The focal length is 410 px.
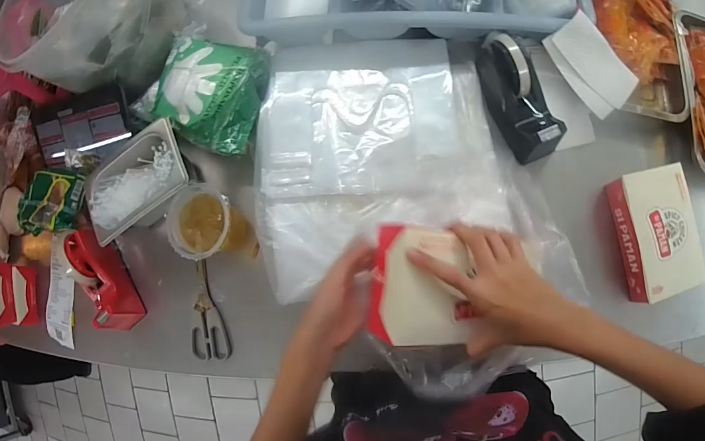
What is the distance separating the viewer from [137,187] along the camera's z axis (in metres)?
0.507

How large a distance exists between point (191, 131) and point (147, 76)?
0.162 m

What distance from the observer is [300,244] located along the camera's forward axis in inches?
20.67

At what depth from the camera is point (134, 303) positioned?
22.42 inches

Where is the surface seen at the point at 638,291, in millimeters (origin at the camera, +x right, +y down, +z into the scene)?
(375, 102, 442)

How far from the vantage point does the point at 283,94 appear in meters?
0.547

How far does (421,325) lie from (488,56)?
349 millimetres

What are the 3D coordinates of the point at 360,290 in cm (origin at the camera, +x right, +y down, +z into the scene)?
(0.7, 6.9, 40.6)

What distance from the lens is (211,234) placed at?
0.490 meters

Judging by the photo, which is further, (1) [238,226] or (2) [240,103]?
(1) [238,226]

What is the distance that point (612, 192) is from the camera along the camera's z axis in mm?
479

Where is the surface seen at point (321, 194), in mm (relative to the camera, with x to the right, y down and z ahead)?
(-40, -33, 524)

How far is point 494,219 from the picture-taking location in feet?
1.609

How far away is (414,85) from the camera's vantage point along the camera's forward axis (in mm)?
520

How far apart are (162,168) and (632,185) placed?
612 mm

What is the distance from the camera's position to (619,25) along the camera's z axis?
1.473 ft

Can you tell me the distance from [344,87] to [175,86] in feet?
0.865

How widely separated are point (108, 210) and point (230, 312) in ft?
0.762

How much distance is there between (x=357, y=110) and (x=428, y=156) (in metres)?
0.113
